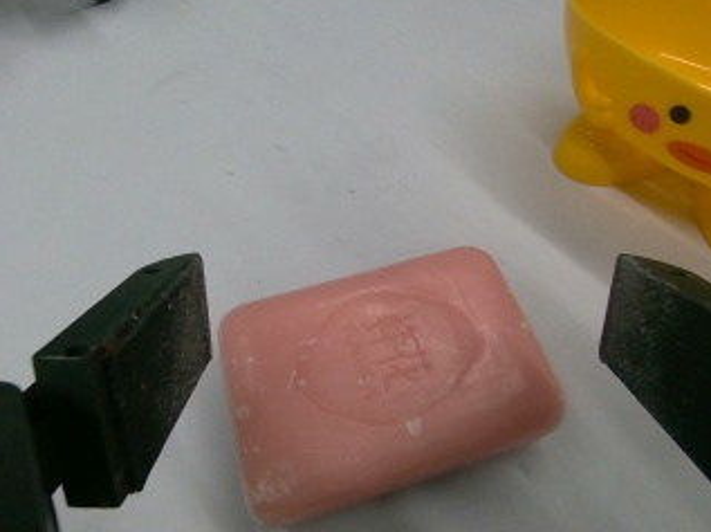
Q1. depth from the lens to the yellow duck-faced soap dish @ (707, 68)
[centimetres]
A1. 17.0

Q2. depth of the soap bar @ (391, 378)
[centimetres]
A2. 11.4

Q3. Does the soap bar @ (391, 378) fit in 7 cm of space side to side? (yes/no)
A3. yes

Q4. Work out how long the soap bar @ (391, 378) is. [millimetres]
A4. 75

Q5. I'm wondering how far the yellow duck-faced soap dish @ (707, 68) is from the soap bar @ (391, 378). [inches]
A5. 6.3

